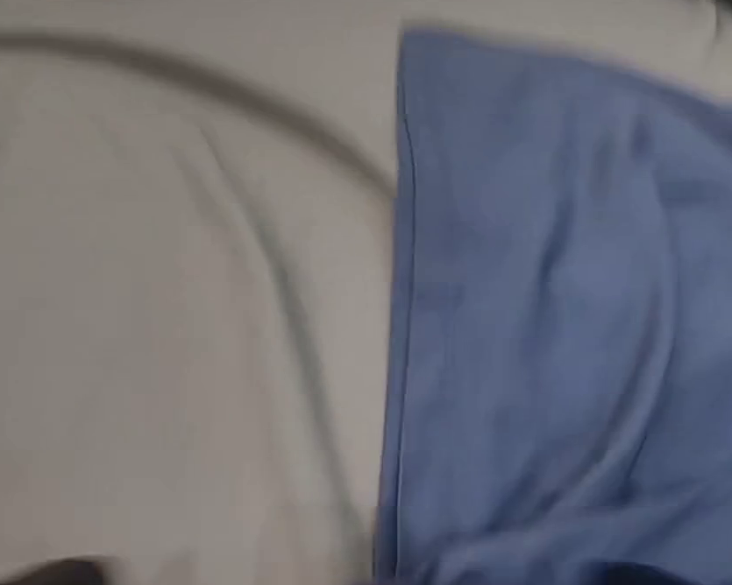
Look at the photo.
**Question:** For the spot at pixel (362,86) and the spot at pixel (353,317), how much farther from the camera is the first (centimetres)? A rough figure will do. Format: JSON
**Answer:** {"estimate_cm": 14}

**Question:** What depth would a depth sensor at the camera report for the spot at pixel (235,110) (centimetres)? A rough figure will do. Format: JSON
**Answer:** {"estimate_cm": 33}

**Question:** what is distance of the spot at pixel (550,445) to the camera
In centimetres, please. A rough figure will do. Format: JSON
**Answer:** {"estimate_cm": 19}

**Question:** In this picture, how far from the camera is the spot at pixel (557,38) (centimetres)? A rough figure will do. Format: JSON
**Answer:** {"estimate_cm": 47}

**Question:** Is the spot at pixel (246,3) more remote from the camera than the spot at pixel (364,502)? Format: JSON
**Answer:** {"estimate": true}

